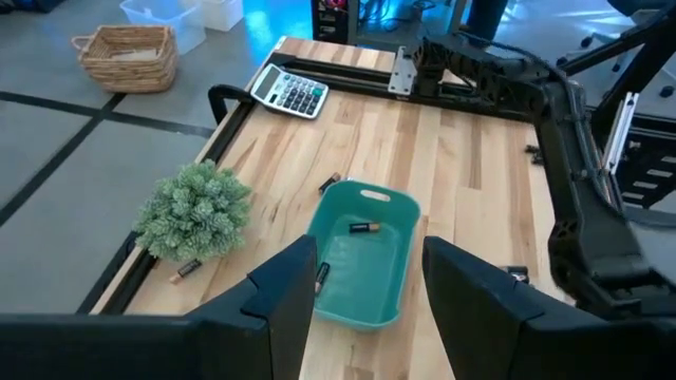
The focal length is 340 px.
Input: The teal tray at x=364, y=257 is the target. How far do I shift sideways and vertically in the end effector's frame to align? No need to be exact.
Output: Go 3 centimetres right and 22 centimetres down.
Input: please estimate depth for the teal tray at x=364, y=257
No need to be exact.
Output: Maybe 54 centimetres.
